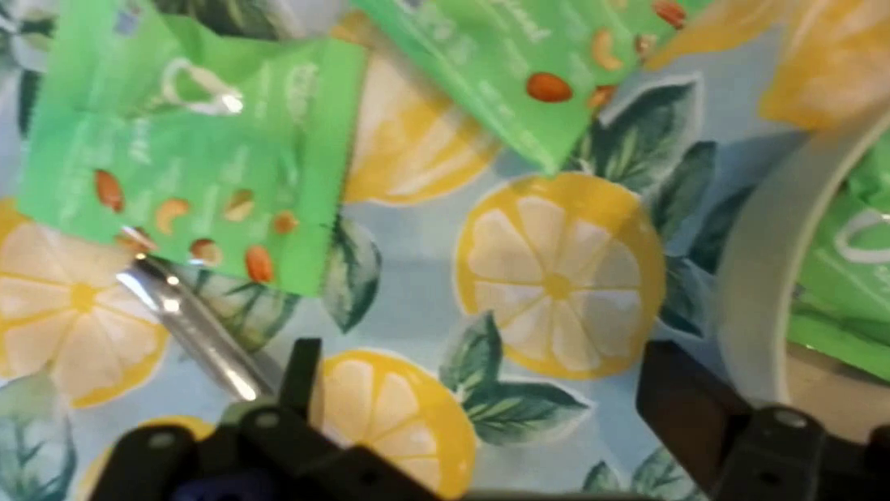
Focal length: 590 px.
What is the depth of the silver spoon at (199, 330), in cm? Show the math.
Real size: about 1.7 cm
Edges: (182, 347), (215, 315)
Apparent size = sqrt((215 - 182)^2 + (347 - 315)^2) = 46 px
Distance from the camera = focal length * real size / apparent size = 590 * 1.7 / 46 = 21.8 cm
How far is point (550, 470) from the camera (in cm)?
23.3
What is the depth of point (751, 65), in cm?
20.6
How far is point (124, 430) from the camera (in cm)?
22.3
